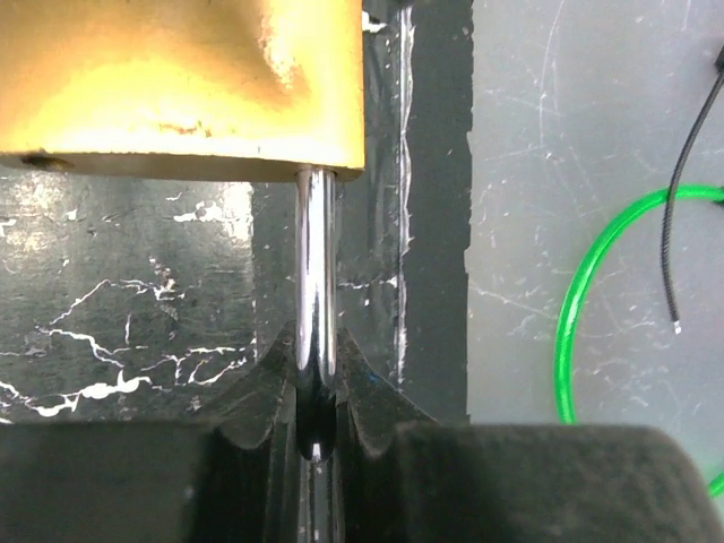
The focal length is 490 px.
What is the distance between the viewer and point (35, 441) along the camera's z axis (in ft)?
0.10

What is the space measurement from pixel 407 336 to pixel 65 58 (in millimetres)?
287

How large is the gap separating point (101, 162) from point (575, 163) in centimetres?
37.5

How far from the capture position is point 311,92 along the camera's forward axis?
0.09 meters

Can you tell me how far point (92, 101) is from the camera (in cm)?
7.7

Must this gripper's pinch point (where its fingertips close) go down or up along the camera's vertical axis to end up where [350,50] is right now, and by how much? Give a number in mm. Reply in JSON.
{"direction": "up", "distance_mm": 61}

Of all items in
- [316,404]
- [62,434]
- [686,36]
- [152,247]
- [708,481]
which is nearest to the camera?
[62,434]

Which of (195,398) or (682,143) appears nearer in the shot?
(195,398)

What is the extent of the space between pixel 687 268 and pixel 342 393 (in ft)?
1.55

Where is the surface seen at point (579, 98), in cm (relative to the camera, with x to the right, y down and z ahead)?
(16.6, -13.2, 38.7)

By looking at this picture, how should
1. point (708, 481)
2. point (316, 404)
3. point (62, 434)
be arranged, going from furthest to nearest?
point (708, 481)
point (316, 404)
point (62, 434)

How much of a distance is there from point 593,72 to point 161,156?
396 mm

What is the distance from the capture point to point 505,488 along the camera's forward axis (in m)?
0.03

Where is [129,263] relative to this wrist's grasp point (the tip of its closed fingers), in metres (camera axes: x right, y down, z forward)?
(-0.115, -0.024, 0.112)

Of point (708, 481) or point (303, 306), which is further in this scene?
point (708, 481)

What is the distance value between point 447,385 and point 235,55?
31.2 cm

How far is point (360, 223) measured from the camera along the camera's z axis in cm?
32.1

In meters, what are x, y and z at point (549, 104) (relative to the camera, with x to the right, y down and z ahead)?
(0.138, -0.124, 0.375)

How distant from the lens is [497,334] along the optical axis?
374 mm

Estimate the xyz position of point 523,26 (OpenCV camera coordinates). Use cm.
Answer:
(11.4, -17.5, 35.8)

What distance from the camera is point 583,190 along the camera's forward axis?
1.306ft

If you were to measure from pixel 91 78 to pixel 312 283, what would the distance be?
0.05 metres

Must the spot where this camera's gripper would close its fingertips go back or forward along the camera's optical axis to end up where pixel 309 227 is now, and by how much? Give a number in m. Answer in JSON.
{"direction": "back", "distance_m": 0.055}

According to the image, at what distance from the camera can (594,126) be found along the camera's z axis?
397 millimetres

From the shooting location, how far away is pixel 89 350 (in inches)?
10.08

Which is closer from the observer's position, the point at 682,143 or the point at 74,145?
the point at 74,145

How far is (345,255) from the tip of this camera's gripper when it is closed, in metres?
0.17
